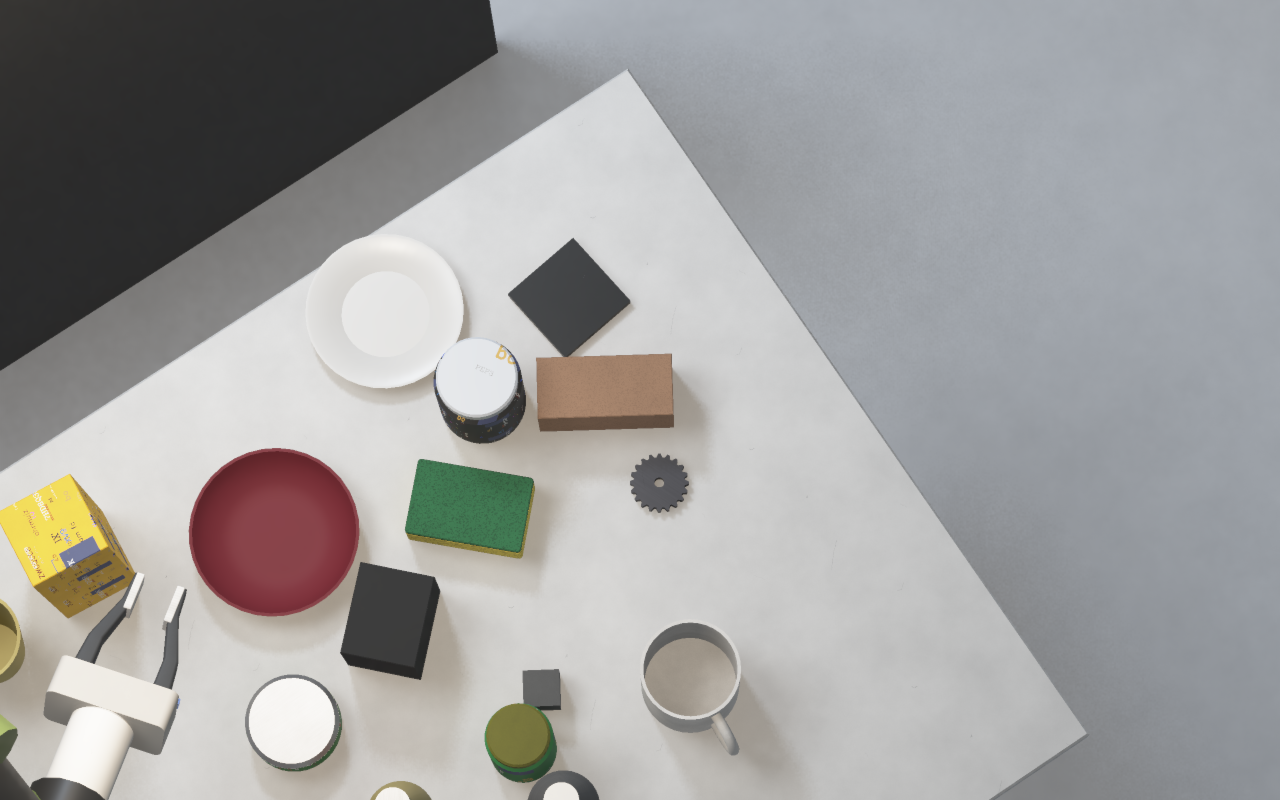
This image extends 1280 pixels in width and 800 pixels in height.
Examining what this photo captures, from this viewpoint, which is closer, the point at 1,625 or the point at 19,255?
the point at 1,625

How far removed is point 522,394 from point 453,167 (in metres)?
1.00

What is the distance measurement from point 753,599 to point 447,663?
284 millimetres

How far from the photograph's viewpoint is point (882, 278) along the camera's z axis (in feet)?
14.15

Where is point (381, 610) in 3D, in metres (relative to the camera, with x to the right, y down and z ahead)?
(-0.230, 0.187, 3.337)

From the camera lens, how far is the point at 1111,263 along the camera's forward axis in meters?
4.31

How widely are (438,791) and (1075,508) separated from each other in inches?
44.22

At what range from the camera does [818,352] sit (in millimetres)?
3466

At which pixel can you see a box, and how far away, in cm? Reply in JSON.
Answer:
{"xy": [605, 392], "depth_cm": 339.8}

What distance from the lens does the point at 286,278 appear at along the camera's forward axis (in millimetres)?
4320

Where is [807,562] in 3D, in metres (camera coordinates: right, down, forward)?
(0.153, 0.148, 3.426)

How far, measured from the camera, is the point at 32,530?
324.7cm

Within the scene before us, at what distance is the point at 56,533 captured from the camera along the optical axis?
3246mm

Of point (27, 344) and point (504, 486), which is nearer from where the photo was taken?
point (504, 486)

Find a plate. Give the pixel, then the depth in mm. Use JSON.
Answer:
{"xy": [384, 310], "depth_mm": 3474}

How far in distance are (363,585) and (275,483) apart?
0.16 meters

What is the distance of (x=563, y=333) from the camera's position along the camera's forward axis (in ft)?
11.36

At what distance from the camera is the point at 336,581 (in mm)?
3398

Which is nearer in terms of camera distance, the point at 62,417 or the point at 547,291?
the point at 547,291
